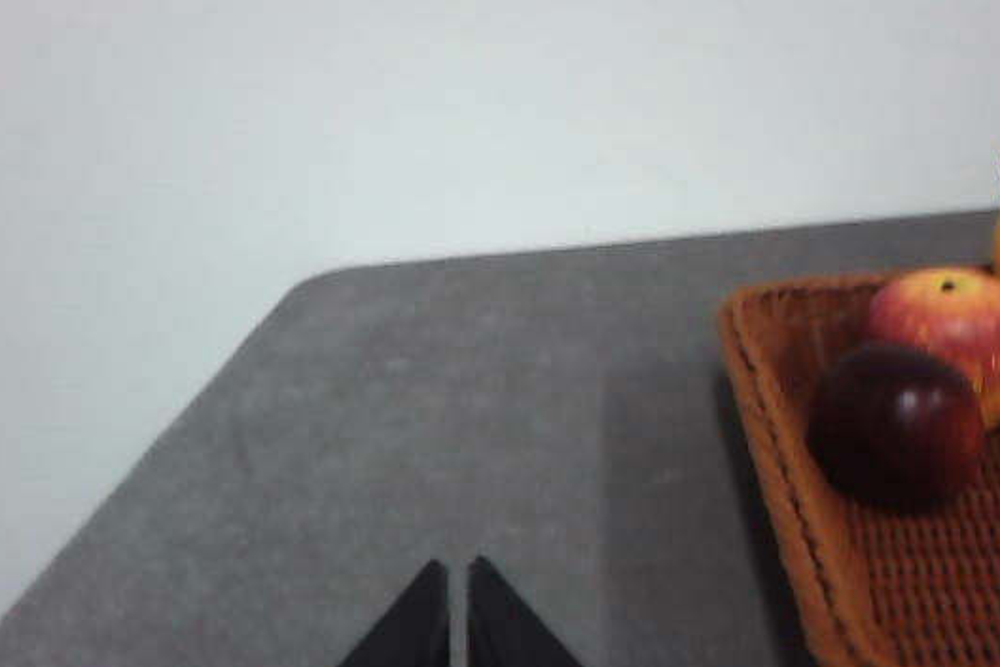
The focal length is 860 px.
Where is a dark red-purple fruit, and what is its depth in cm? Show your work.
Pixel: (896, 423)
Edge pixels: (884, 505), (910, 346)
Size in pixels = sqrt((910 - 884)^2 + (505 - 346)^2) = 161 px
Real size: about 6.4 cm
Distance from the camera = focal length * real size / size in pixels = 860 * 6.4 / 161 = 34.2 cm
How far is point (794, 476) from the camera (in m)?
0.299
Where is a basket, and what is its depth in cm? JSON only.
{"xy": [923, 605], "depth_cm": 30.5}
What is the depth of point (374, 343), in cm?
62.5
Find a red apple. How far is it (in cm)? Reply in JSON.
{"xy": [961, 315], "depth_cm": 36.3}
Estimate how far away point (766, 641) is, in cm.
31.4
